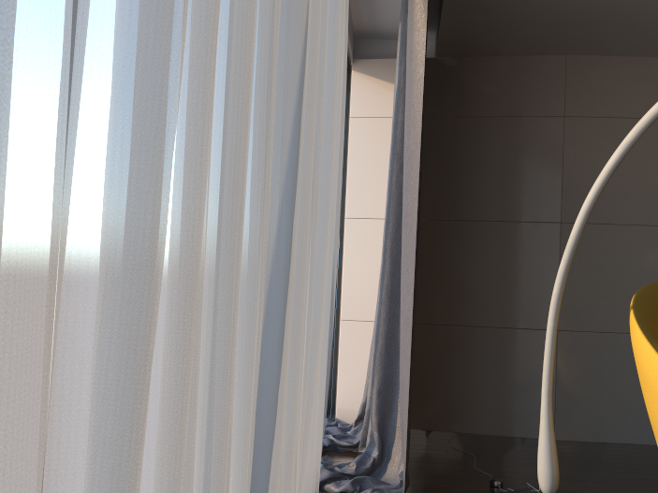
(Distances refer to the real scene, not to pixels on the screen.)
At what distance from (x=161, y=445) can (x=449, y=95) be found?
4711 mm

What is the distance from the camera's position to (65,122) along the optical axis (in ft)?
2.43

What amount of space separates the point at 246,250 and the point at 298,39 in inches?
25.6

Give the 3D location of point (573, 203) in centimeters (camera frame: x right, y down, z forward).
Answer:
(157, -28, 518)

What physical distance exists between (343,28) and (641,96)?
248 cm

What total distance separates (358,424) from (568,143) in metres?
2.23

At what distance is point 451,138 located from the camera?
5.46 metres

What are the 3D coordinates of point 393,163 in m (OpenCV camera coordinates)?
(0.31, -0.39, 3.89)

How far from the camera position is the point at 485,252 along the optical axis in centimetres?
533

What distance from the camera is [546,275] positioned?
5.19 metres

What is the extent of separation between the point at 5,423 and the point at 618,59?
5182mm

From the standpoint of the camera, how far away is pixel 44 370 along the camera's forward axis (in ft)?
2.37

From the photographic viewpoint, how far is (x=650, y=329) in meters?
3.28

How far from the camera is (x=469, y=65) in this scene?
17.9ft

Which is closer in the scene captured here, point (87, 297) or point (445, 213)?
point (87, 297)

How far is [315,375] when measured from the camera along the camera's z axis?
302 centimetres

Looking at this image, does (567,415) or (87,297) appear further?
(567,415)

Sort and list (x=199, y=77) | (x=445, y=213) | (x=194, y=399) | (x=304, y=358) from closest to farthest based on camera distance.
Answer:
1. (x=199, y=77)
2. (x=194, y=399)
3. (x=304, y=358)
4. (x=445, y=213)

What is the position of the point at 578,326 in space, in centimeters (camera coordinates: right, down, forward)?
(160, 51, 512)

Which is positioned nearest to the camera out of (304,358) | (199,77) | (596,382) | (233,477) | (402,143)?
(199,77)

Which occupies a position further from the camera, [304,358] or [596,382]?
[596,382]

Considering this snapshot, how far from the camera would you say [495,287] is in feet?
17.4

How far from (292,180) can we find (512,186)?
357 centimetres
